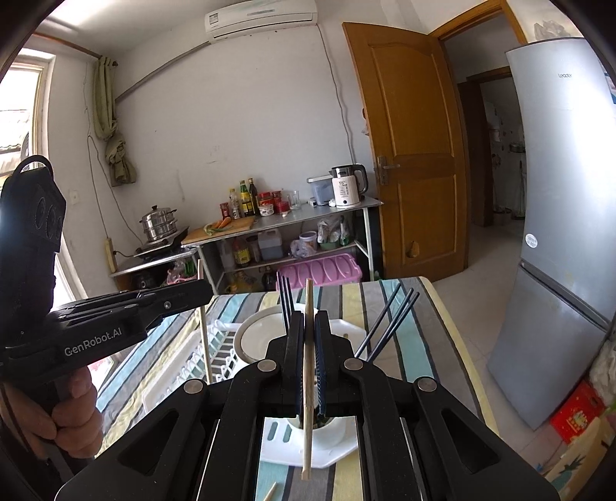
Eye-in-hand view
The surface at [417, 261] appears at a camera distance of 1.6 m.
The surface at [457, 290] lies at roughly 1.5 m from the camera.
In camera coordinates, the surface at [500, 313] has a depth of 1.2 m.
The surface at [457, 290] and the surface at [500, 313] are 0.4 m apart.
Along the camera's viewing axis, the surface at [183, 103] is 1.3 m out.
